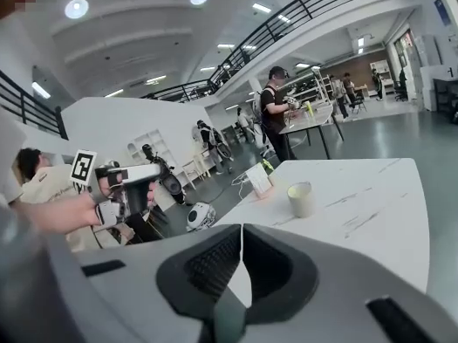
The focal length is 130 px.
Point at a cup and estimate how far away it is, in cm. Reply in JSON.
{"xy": [300, 200], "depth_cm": 38.2}
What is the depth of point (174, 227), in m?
2.087
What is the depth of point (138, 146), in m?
2.808
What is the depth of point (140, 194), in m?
0.236
